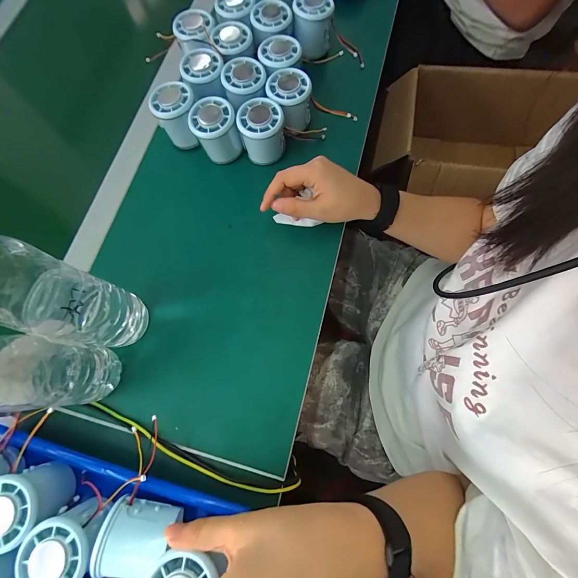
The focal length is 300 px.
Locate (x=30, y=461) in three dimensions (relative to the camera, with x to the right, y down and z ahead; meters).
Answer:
(-0.251, 0.168, 0.290)

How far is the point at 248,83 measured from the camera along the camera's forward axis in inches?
14.75

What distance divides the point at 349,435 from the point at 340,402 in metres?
0.050

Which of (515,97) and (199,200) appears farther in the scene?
(515,97)

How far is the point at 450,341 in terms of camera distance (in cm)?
35.3

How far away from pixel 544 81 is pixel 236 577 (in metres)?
0.878

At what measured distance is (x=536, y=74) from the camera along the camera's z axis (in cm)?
57.0

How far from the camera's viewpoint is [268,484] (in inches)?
11.75

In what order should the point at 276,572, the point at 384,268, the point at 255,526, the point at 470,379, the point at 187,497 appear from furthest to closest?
the point at 384,268, the point at 187,497, the point at 470,379, the point at 255,526, the point at 276,572

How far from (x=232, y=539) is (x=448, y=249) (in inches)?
15.55

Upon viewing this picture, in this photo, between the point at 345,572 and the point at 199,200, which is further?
the point at 199,200

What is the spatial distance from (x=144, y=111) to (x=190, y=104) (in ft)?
0.435

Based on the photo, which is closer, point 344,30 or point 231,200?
point 231,200

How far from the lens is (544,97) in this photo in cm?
59.4

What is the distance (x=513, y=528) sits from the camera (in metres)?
0.184

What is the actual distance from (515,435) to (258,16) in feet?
1.790

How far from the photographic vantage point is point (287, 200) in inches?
13.41

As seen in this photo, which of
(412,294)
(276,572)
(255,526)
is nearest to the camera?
(276,572)

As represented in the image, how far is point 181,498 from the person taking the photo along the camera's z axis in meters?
0.277

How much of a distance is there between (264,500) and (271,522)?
9.7cm

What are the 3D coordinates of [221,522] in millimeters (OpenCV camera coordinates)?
(-49, 169, 215)

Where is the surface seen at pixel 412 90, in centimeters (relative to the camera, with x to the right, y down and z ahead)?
(22.5, -36.0, 54.0)

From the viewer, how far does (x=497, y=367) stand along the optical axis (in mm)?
231
